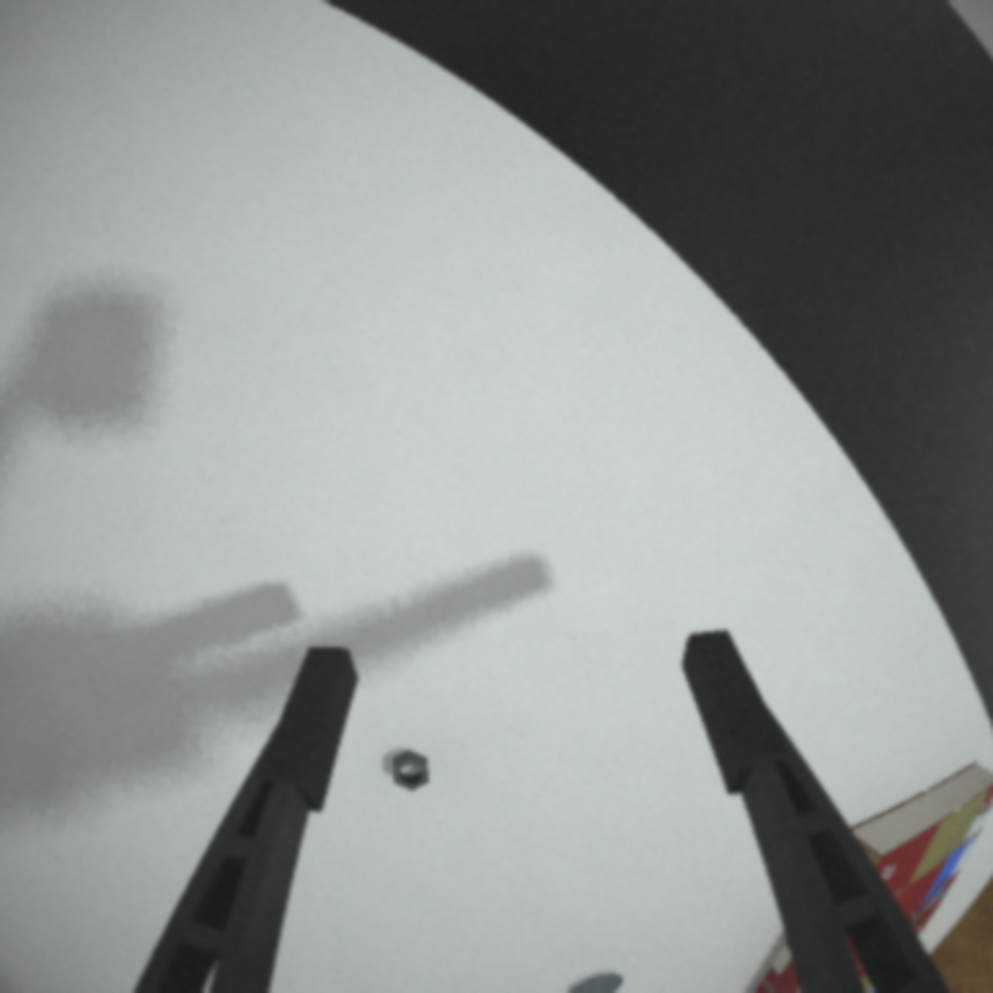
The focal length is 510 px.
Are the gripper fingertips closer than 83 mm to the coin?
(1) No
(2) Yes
1
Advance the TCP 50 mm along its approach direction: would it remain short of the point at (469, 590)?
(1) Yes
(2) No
2
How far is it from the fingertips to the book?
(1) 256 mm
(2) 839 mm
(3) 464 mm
1
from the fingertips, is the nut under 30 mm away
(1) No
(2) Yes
1
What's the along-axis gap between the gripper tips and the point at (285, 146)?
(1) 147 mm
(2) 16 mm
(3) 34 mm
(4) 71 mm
4
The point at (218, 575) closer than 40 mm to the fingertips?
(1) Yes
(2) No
2
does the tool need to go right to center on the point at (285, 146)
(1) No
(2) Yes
1
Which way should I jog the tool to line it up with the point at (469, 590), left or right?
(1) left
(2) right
1
